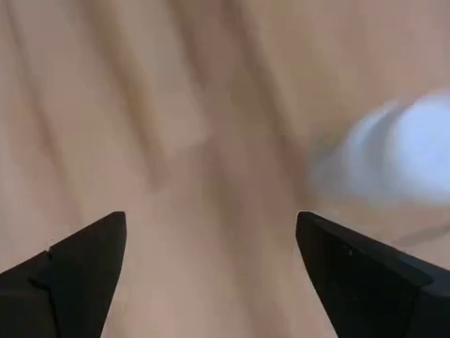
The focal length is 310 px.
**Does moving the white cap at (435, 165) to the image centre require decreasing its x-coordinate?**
yes

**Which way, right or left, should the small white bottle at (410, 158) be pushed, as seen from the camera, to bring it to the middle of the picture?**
left

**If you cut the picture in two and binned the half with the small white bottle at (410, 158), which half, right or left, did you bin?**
right

